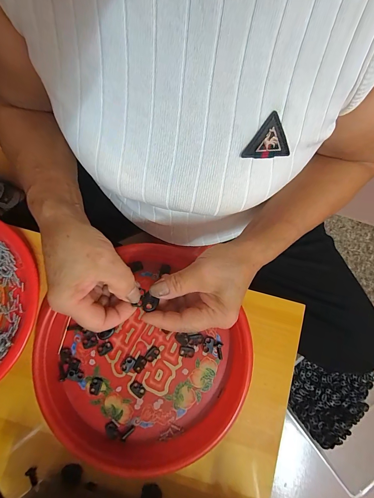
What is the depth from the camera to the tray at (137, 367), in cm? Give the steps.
Opposite edges: (142, 243), (142, 477)
Actual size across the line of sight ~ 26.7 cm
Size in pixels = 477 - 243 = 234 px
Focal length ~ 260 px
Depth = focal length * actual size / size in pixels = 260 * 26.7 / 234 = 29.7 cm
